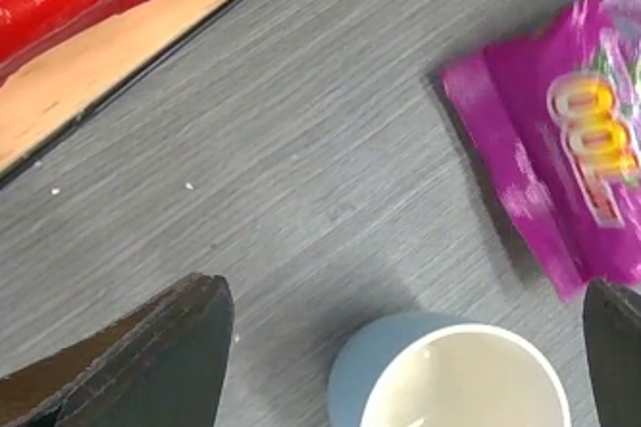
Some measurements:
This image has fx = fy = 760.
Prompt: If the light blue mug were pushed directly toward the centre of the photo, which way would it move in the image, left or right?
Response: Left.

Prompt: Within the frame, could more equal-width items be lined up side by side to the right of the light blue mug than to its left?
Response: No.

